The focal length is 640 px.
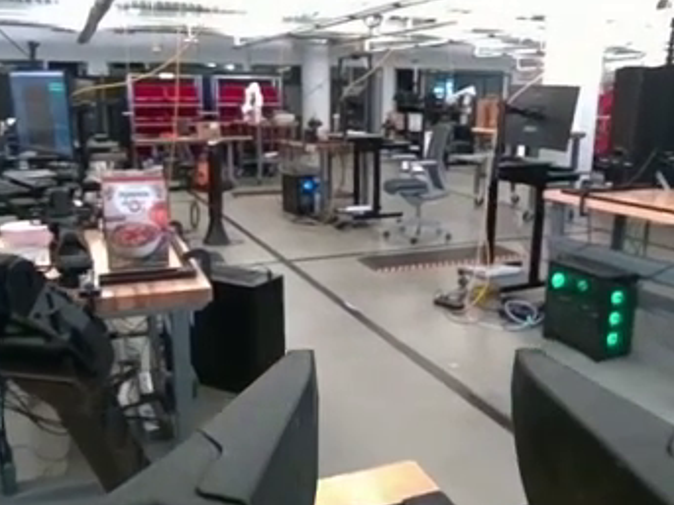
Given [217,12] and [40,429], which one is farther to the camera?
[217,12]

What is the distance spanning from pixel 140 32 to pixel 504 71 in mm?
3260

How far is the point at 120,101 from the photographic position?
5248 mm

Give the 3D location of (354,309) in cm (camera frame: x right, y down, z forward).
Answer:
(12.9, 40.7, 452.6)

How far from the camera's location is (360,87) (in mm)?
5835

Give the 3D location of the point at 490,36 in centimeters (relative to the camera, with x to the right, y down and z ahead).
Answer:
(138.2, -194.2, 574.2)

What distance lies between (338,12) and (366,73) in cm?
57.7

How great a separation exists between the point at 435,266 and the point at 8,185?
3647mm

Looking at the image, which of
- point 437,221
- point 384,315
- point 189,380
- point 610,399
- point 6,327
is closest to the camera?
point 610,399

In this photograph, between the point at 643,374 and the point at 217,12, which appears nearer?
the point at 643,374

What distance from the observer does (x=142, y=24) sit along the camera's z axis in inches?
218.88

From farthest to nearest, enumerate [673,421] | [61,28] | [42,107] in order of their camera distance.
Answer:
1. [61,28]
2. [42,107]
3. [673,421]

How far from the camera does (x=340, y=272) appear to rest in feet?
17.989

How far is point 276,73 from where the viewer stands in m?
5.931

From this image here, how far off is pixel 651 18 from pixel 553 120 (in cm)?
155.9

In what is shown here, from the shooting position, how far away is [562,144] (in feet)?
14.320

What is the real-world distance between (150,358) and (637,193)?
2.917 metres

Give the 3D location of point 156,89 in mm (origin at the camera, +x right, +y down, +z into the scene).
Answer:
(-1577, -1424, 5614)

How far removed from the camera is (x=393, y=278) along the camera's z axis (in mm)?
5290

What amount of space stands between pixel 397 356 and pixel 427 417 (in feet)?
2.411

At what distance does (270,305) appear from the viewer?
324.5 centimetres

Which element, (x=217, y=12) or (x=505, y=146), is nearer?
(x=505, y=146)

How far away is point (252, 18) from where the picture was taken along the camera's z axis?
568.7 cm
